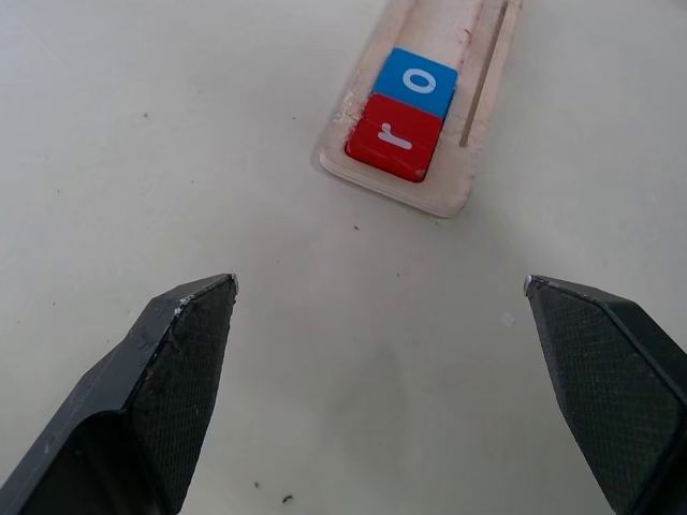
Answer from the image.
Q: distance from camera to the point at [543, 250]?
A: 15.7 cm
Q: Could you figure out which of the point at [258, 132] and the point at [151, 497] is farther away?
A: the point at [258, 132]
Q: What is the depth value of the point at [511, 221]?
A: 16.0 cm
